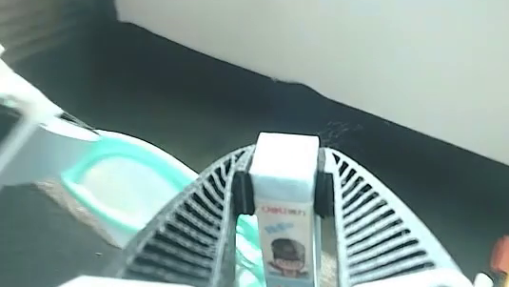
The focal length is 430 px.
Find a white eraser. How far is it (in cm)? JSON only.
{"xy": [283, 236], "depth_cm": 12.9}
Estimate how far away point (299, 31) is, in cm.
58.8
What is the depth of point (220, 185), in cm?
11.2
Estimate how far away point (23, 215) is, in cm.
47.4
